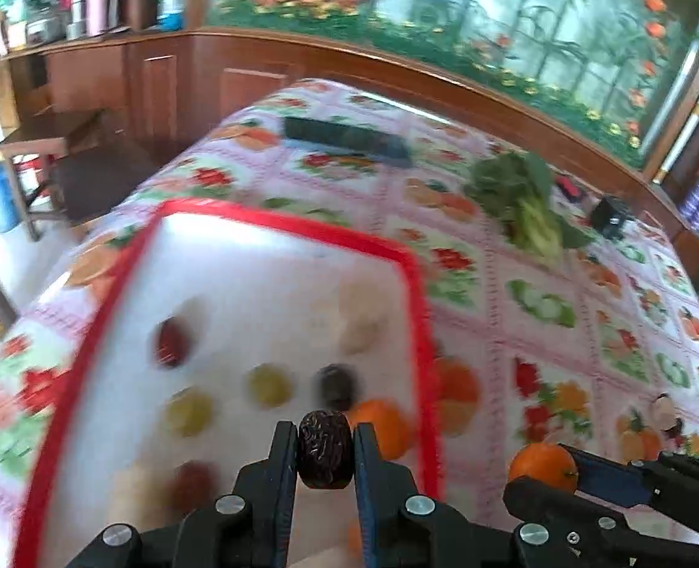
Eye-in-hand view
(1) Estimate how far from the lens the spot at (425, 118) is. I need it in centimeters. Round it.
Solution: 59 cm.
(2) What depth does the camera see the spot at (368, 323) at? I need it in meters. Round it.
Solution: 0.23 m.
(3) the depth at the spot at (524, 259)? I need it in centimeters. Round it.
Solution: 38 cm.
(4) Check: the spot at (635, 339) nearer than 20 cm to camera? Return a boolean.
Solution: False
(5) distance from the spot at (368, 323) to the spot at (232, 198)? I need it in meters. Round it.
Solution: 0.19 m.
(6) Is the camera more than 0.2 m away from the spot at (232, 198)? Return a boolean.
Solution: True
